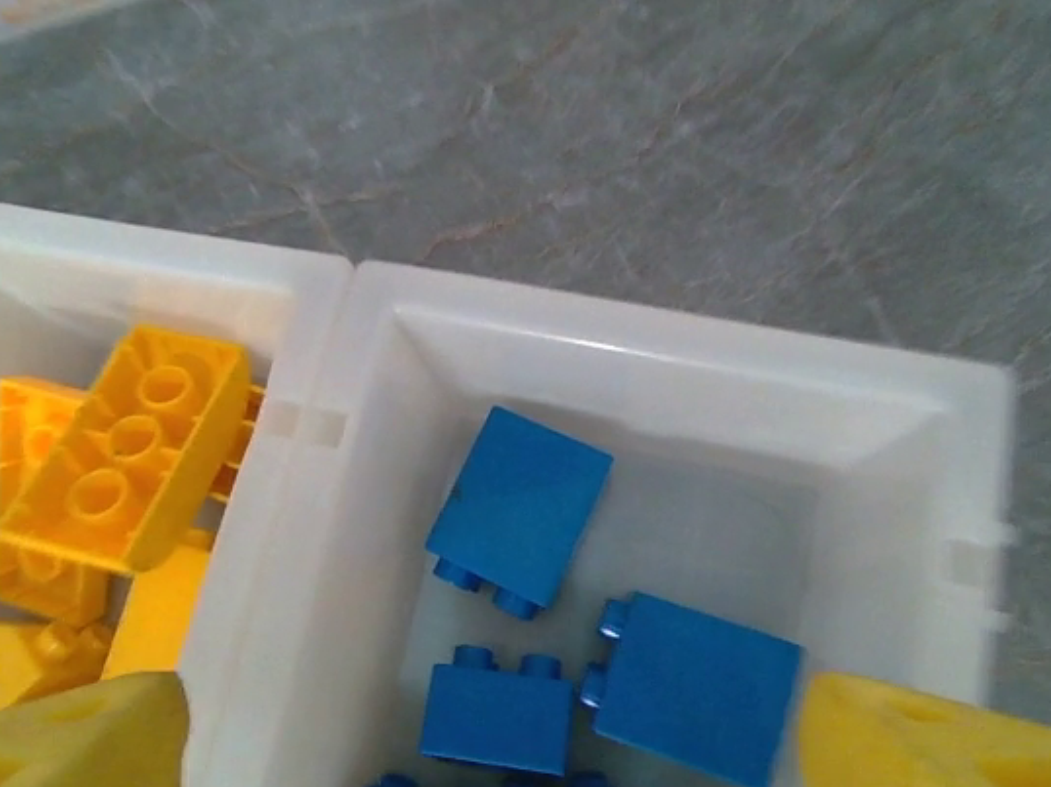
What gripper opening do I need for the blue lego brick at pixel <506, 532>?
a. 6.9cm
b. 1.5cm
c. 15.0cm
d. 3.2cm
d
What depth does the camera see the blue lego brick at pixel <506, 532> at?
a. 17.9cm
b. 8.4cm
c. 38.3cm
a
